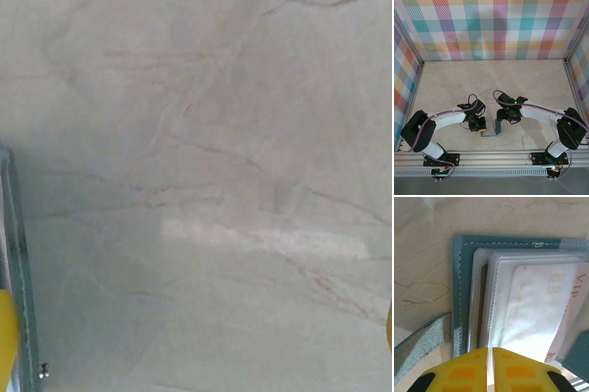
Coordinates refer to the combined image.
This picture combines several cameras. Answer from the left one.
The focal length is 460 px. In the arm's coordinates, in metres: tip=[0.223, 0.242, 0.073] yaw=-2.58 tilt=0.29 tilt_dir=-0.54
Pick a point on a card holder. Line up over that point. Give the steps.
Card holder: pixel (12, 207)
Going straight down, the gripper lands at: (224, 208)
Error right in the image ≈ -0.072 m
Error up in the image ≈ 0.000 m
Image right, in the arm's axes = (cos(yaw), sin(yaw)) = (cos(-2.58), sin(-2.58)) = (-0.846, -0.533)
Image up, in the arm's axes = (-sin(yaw), cos(yaw)) = (0.533, -0.846)
Move = error right × image right + error up × image up = -0.072 × (-0.846, -0.533) + 0.000 × (0.533, -0.846) = (0.061, 0.038) m
New position = tip + move = (0.223, 0.242) + (0.061, 0.038) = (0.284, 0.280) m
Distance to move = √(0.061² + 0.038²) = 0.072 m
Lined up to begin with (within 0.02 m)? 0.072 ≥ 0.02, so no
